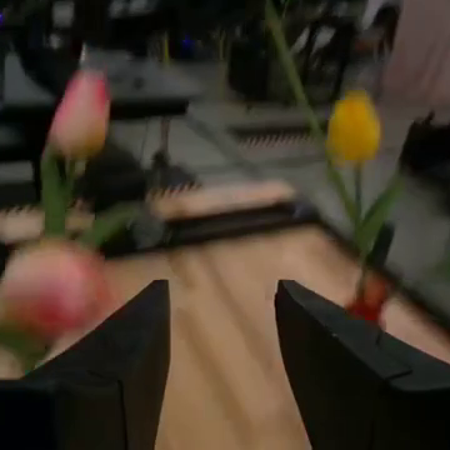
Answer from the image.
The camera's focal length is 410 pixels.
Facing the same way as the lens, would the yellow tulip at (353, 135) be off to your right or left? Answer: right
After applying np.flipud to the image, which would appear lower, the broad green leaf at (375, 218) or the yellow tulip at (353, 135)? Answer: the yellow tulip
